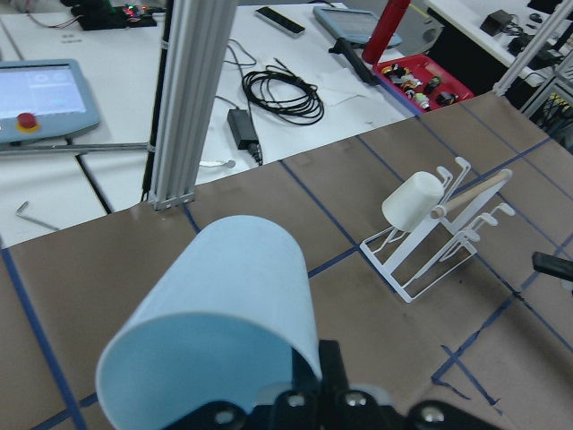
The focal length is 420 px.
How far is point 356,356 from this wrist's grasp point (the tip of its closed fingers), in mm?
476

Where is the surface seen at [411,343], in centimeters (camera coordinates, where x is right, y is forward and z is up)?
(19.1, 64.7, -19.8)

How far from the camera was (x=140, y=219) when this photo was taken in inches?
24.79

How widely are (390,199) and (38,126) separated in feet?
2.061

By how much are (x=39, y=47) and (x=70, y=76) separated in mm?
150

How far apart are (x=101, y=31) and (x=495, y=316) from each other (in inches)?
41.51

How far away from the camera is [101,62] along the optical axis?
0.927 meters

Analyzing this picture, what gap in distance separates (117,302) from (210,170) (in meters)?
0.359

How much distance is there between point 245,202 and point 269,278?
22.82 inches

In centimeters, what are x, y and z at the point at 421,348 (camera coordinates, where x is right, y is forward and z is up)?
(20.7, 64.9, -20.5)

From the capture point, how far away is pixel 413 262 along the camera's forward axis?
2.468 feet

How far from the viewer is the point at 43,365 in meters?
0.476

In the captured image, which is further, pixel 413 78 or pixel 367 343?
pixel 413 78

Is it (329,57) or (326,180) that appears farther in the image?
(329,57)

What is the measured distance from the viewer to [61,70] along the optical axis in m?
0.832

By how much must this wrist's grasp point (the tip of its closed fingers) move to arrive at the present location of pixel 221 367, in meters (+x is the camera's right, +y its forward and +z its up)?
(-0.040, 0.013, -0.005)

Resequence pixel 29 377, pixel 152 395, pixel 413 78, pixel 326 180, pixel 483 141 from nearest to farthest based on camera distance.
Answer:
pixel 152 395
pixel 29 377
pixel 326 180
pixel 483 141
pixel 413 78

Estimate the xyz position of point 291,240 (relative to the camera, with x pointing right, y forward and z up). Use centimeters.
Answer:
(0.1, 19.0, -1.1)

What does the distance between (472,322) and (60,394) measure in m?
0.622

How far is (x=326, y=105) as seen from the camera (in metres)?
1.093

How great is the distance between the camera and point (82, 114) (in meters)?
0.779

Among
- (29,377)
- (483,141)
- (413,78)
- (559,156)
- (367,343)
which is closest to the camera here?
(29,377)

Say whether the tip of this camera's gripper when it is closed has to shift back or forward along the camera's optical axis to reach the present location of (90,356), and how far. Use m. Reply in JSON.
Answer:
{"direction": "forward", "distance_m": 0.337}

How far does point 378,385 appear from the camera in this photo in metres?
0.587

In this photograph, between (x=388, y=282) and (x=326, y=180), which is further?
(x=326, y=180)

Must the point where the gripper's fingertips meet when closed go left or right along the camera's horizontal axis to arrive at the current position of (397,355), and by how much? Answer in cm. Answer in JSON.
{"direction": "right", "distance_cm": 15.3}

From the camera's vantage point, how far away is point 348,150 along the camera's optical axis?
887 millimetres
